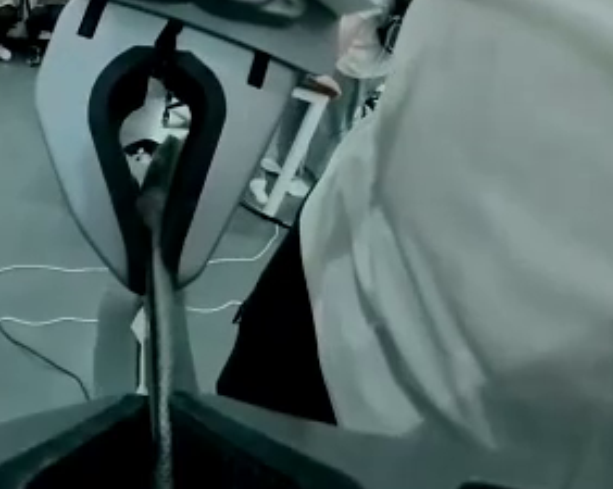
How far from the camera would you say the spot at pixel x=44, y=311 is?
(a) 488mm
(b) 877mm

b

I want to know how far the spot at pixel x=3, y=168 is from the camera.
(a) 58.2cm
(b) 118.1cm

b

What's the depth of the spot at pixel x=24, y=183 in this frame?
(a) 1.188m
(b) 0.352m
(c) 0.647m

a

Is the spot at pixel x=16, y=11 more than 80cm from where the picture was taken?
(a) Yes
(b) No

a

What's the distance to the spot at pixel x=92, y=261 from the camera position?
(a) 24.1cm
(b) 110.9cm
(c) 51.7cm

b

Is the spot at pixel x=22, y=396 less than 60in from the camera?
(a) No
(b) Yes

b

